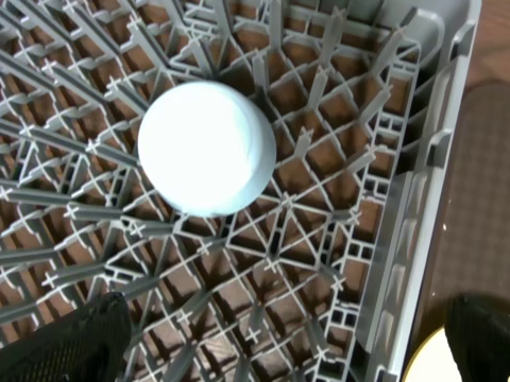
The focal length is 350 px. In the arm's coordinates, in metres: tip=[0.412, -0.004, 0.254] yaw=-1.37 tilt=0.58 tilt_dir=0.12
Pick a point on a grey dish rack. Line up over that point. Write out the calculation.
Grey dish rack: pixel (272, 290)
Spot straight below the gripper: (270, 255)
Error right in the picture ≈ 0.002 m
Error up in the picture ≈ -0.034 m
Picture right, in the arm's axes = (cos(yaw), sin(yaw)) = (cos(-1.37), sin(-1.37)) = (0.199, -0.980)
Picture up, in the arm's axes = (-sin(yaw), cos(yaw)) = (0.980, 0.199)
Move = error right × picture right + error up × picture up = 0.002 × (0.199, -0.980) + (-0.034) × (0.980, 0.199) = (-0.033, -0.009) m
Target = tip + move = (0.412, -0.004) + (-0.033, -0.009) = (0.379, -0.013) m
Distance to move = √((-0.033)² + (-0.009)²) = 0.034 m
Already lined up (within 0.02 m)? 0.034 ≥ 0.02, so no
